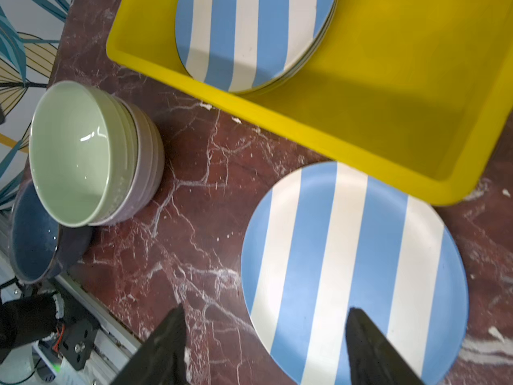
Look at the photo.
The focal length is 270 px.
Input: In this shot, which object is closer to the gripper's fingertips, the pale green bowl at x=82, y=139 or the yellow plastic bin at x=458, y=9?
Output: the yellow plastic bin
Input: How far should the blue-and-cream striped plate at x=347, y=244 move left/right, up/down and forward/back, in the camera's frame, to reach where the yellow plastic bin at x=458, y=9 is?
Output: 9.1 cm to the right; 19.9 cm up; 2.1 cm back
